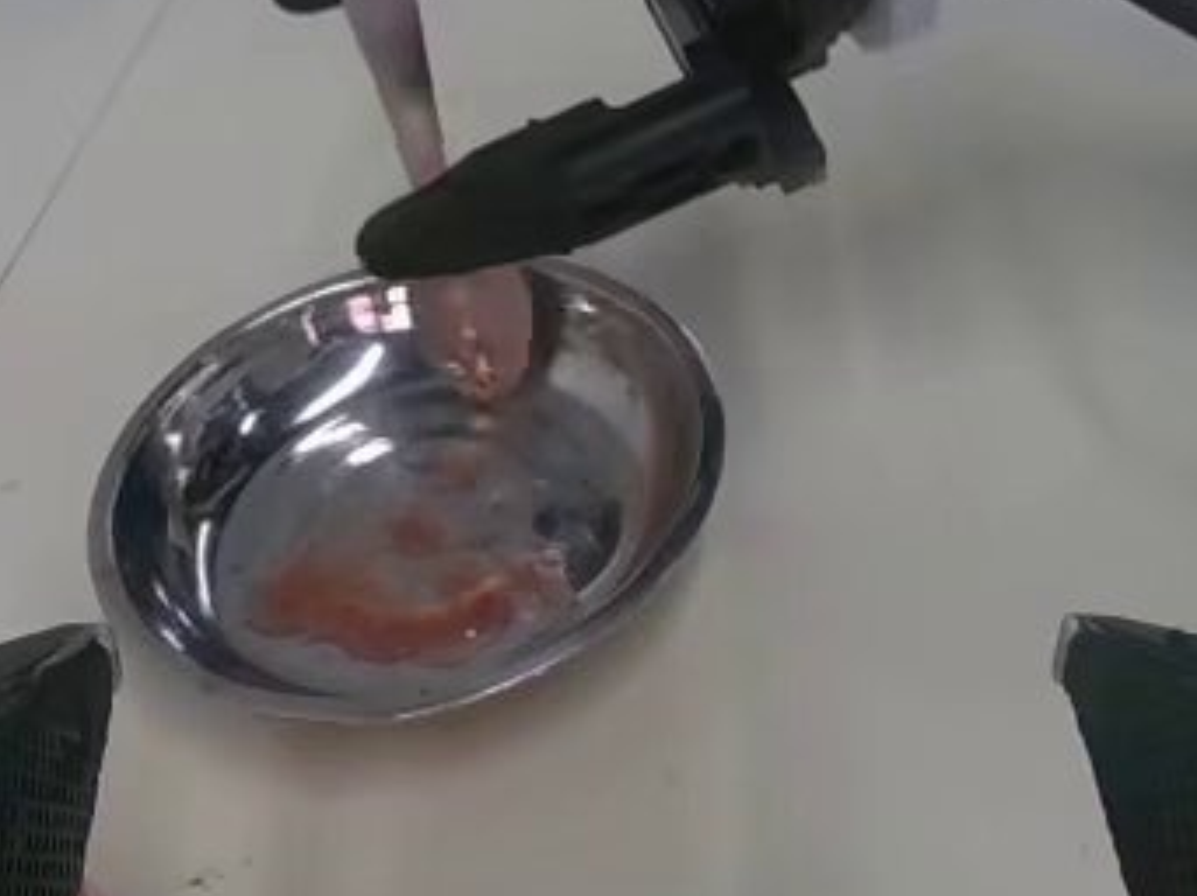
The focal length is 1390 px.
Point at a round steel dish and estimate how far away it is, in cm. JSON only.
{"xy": [309, 474], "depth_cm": 33.3}
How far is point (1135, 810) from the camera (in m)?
0.090
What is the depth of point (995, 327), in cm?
32.5
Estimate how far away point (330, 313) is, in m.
0.344
